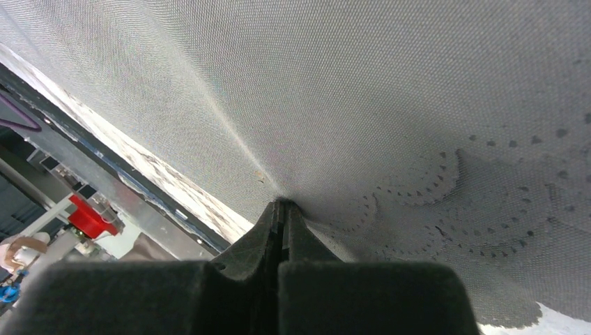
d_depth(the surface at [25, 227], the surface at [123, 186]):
127.3 centimeters
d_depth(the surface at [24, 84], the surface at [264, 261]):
24.5 centimeters
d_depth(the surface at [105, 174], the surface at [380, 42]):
38.5 centimeters
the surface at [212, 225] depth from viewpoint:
29.9 centimeters
